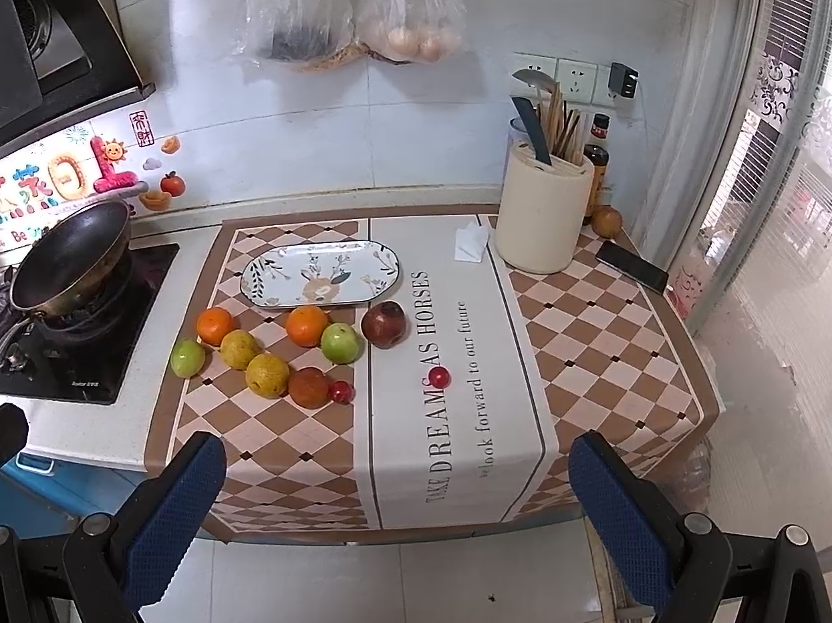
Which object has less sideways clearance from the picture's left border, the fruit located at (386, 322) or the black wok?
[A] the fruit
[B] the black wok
[B]
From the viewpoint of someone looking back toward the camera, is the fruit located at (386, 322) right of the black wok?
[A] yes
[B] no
[B]
